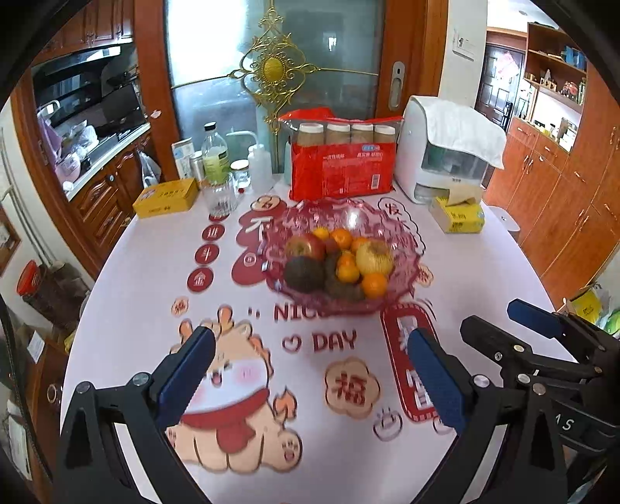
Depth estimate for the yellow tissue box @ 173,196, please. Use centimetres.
53.7
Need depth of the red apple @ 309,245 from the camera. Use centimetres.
37.9
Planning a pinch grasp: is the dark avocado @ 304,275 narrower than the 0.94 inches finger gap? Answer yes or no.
no
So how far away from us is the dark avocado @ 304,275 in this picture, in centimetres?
33.1
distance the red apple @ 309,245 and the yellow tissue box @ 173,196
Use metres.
0.416
